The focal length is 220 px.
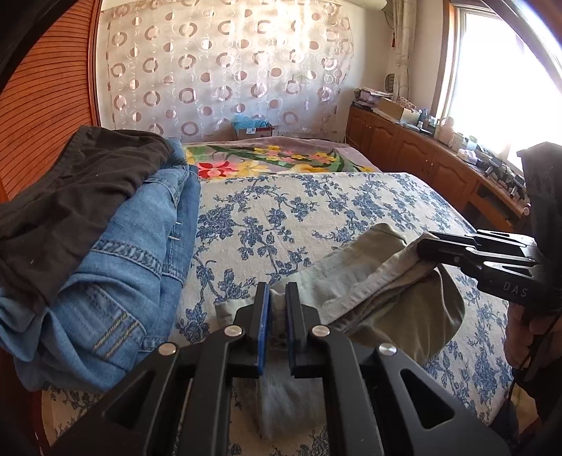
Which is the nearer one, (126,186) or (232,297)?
(126,186)

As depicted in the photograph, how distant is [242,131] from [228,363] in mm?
1876

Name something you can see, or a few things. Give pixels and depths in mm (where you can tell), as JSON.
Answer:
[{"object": "bed", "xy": [315, 203], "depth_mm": 314}, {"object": "khaki pants", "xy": [354, 281]}]

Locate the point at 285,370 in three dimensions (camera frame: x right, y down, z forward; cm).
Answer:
(0.4, 9.4, 12.7)

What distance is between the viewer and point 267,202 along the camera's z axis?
0.305 metres

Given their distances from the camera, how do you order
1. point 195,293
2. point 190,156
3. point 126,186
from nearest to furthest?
point 126,186 < point 195,293 < point 190,156

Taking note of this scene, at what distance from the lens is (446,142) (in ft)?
3.979

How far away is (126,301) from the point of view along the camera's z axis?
0.101 m

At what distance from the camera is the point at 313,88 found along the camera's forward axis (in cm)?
168.0

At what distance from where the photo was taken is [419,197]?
378mm

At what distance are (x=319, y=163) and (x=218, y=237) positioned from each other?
0.999 metres

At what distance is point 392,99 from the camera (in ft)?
5.150

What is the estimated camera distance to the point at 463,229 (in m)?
0.312

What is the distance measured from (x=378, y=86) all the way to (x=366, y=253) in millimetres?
2438

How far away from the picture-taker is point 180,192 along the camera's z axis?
0.211 metres

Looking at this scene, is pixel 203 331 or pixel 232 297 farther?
pixel 232 297

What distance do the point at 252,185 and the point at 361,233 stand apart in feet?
0.600

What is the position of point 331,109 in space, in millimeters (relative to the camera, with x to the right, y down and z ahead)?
(516, -1226, 1856)
